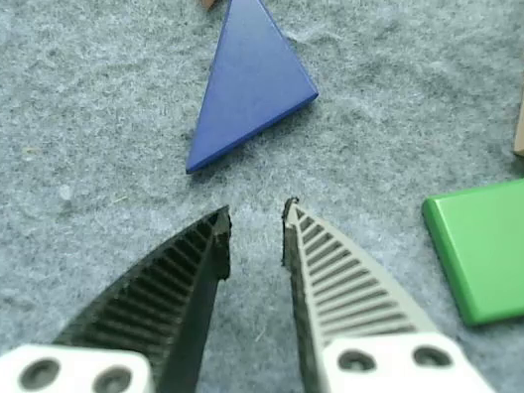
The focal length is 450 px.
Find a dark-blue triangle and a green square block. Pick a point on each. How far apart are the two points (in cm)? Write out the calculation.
Dark-blue triangle: at (249, 74), depth ≈ 13.8 cm
Green square block: at (502, 244), depth ≈ 12.4 cm
Difference across the image ≈ 8.5 cm
Depth difference = 13.8 − 12.4 = 1.4 cm
Straight-line distance = √(difference across the image² + depth difference²) = √(8.5² + 1.4²) = 8.6 cm
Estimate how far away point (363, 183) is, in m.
0.14
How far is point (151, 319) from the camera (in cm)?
8.8
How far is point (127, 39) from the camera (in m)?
0.15
